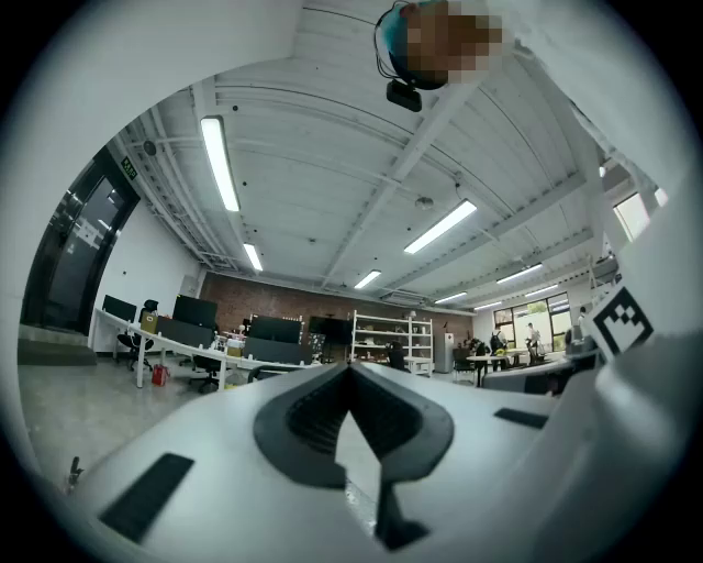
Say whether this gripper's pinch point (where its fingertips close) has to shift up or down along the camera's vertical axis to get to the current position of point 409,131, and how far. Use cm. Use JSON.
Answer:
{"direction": "up", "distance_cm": 140.7}

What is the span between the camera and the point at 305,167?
1.583 m

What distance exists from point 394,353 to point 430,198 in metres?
2.032

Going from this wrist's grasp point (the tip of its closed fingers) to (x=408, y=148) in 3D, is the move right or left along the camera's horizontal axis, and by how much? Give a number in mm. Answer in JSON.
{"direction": "right", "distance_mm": 508}

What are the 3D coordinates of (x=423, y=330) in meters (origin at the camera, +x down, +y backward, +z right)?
(1.491, -4.719, 2.191)

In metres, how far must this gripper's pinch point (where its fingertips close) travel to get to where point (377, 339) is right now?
4.841

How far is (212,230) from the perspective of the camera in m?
2.557

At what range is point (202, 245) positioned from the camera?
302.0 centimetres

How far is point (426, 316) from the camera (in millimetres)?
4814

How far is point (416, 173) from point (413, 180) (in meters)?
0.106

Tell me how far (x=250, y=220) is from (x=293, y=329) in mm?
1983

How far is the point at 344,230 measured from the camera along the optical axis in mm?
2676

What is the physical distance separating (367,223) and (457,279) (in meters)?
3.516

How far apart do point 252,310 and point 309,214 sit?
10.247 ft

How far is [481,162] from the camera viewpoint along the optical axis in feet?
4.105

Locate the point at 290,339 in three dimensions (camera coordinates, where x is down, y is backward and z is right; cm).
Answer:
(68.1, -183.5, -72.2)

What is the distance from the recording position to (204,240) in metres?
2.853

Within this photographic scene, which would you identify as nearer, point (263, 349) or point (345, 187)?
point (263, 349)

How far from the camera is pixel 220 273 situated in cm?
385.6

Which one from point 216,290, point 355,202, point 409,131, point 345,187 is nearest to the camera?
point 409,131

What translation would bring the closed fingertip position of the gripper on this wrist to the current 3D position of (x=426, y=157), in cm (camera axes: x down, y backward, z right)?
(-131.2, -125.6, 75.3)

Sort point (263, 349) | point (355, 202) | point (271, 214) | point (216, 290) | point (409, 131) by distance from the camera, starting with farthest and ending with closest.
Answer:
point (216, 290)
point (271, 214)
point (355, 202)
point (263, 349)
point (409, 131)

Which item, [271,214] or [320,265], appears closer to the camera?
[271,214]

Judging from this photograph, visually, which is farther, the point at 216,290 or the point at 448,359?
the point at 448,359

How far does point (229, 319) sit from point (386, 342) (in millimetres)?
4392

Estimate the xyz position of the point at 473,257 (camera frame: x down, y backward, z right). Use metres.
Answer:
(-0.504, -3.022, 2.583)

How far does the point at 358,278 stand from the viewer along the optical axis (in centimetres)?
462.1
